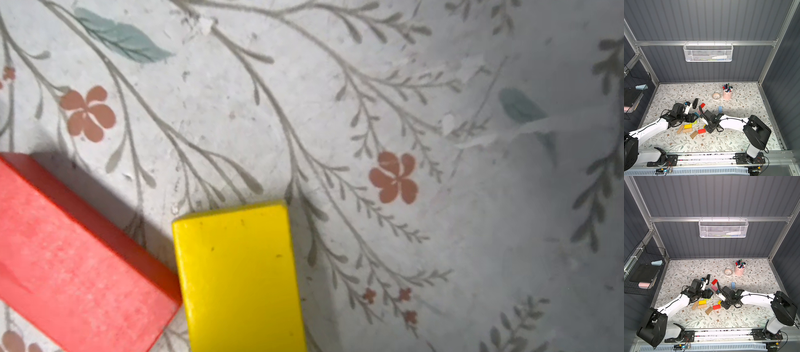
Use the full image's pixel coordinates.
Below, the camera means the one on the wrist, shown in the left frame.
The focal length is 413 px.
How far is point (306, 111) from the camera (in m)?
0.115
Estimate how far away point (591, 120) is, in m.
0.112
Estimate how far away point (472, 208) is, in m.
0.116
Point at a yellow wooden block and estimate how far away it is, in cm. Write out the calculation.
Pixel: (245, 324)
Endpoints: (189, 339), (304, 322)
Size in the image = √((304 - 189)² + (339 - 322)²) = 116 px
Physical size ≈ 3.0 cm
Distance from the camera = focal length × physical size / size in the image = 413 × 3.0 / 116 = 10.7 cm
